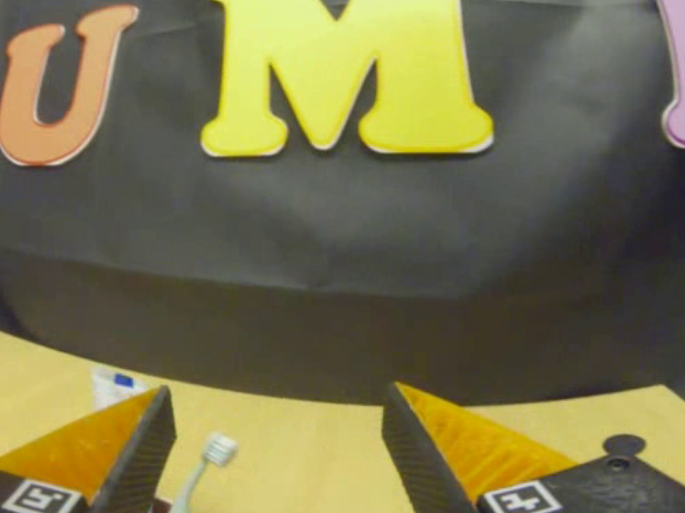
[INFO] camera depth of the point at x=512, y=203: 44.7 cm
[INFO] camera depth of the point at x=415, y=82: 46.4 cm
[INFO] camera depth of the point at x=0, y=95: 55.5 cm
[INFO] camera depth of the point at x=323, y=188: 48.3 cm
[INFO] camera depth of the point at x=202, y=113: 50.5 cm
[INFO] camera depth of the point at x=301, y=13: 47.9 cm
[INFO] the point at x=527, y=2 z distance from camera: 41.9 cm
